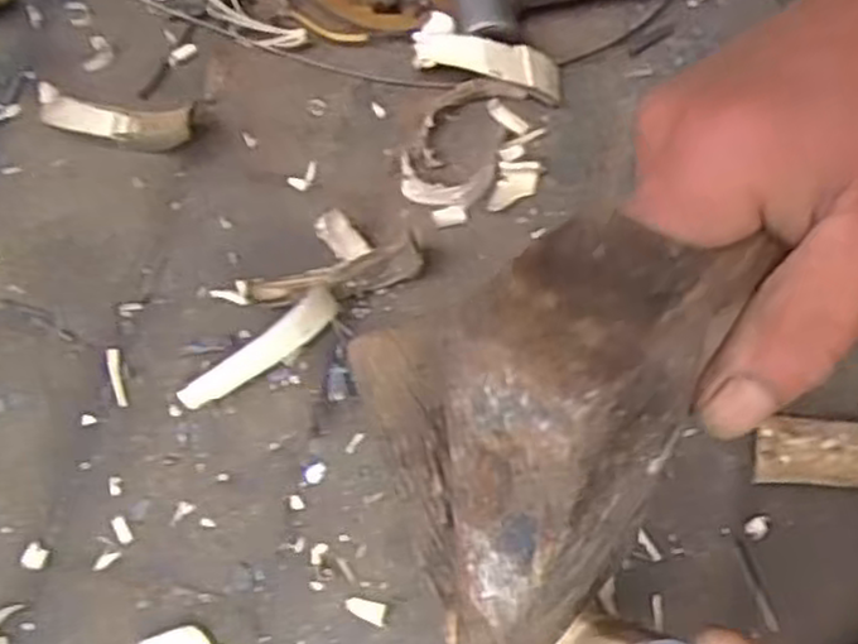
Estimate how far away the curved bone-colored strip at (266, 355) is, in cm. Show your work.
Edges: (188, 410), (334, 296)
Actual size ≈ 10.6 cm
Apparent size = sqrt((334 - 188)^2 + (410 - 296)^2) = 185 px
Focal length ≈ 920 px
Depth = focal length * actual size / apparent size = 920 * 10.6 / 185 = 52.7 cm
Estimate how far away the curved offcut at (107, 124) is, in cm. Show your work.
Edges: (40, 118), (192, 129)
Actual size ≈ 9.4 cm
Apparent size = sqrt((192 - 40)^2 + (129 - 118)^2) = 152 px
Depth = focal length * actual size / apparent size = 920 * 9.4 / 152 = 56.9 cm
